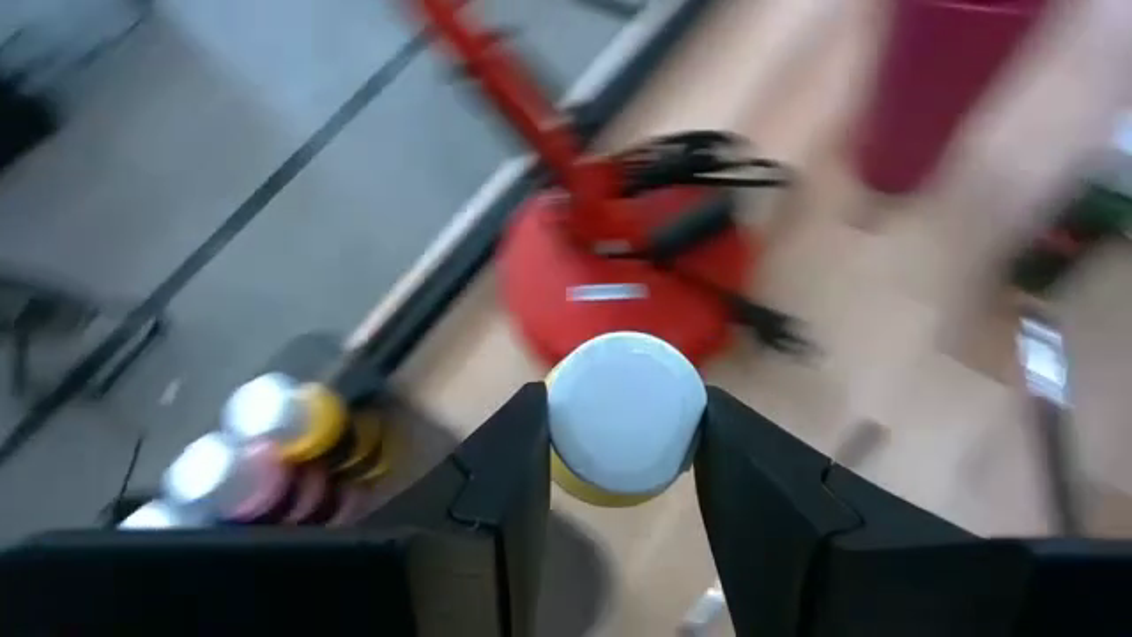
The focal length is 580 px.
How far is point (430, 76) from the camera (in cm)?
172.9
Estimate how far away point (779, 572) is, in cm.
6.8
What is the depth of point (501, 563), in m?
0.065
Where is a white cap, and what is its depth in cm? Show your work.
Position in the image: (627, 386)
Endpoints: (627, 333), (627, 494)
Span in the image = 494 - 333 = 161 px
Physical span: about 2.7 cm
Depth = focal length * physical span / span in the image = 580 * 2.7 / 161 = 9.7 cm
